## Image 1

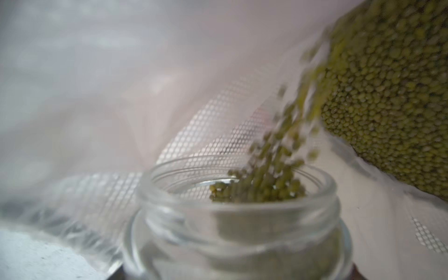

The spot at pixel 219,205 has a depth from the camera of 68mm.
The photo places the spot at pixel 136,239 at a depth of 59mm.
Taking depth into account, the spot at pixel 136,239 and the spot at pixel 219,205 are 33mm apart.
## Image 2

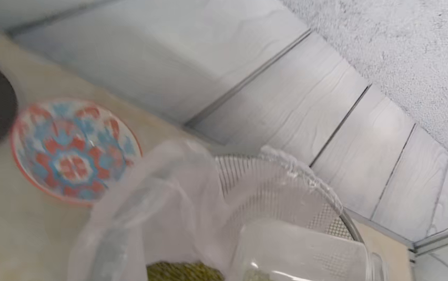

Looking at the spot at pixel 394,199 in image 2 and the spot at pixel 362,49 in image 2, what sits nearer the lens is the spot at pixel 362,49 in image 2.
